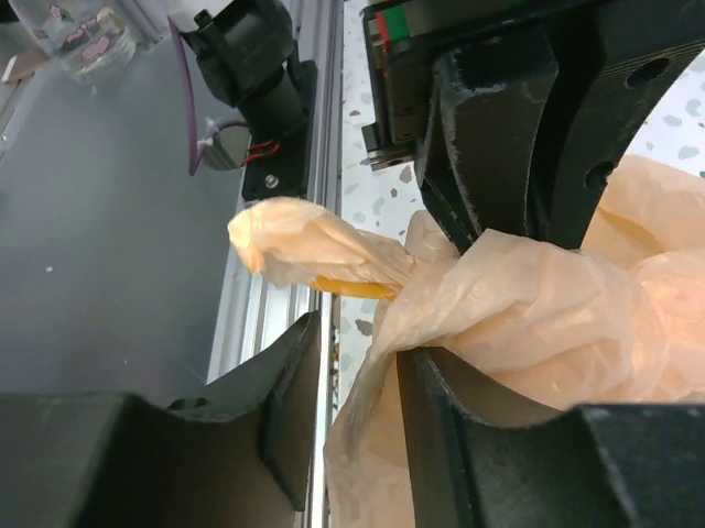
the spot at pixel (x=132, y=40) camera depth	25.5 inches
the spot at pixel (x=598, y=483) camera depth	1.2 inches
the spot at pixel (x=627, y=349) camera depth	4.5 inches
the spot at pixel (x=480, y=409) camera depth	2.7 inches
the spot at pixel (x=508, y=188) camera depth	4.4 inches
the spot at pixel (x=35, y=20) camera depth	22.4 inches
